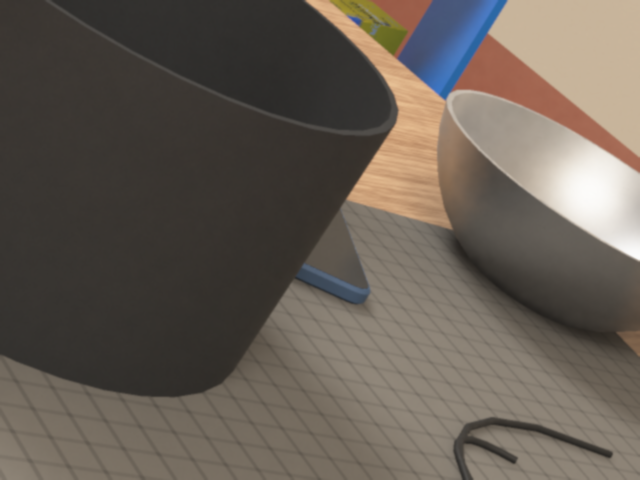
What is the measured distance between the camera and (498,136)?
3.652ft

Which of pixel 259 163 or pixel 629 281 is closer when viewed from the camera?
pixel 259 163

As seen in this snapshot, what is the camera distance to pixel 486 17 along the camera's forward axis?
2239 mm

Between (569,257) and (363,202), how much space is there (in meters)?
0.119

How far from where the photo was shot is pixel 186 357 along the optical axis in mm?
725

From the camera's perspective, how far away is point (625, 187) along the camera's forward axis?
1.129m

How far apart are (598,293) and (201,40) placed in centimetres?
25.5

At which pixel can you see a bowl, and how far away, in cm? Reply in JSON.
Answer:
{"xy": [531, 230], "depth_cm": 98.2}

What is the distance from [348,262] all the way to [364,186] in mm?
146

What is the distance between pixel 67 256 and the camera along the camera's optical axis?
681mm

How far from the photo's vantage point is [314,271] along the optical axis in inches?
35.39

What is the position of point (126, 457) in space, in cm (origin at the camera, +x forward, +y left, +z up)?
(68.0, 6.3, -7.1)

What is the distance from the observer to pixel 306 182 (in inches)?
27.69

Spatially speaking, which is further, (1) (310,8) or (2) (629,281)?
(2) (629,281)

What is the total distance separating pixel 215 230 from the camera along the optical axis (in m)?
0.692

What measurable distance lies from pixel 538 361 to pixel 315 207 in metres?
0.284

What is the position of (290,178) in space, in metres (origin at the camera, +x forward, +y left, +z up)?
(0.696, 0.010, 0.021)
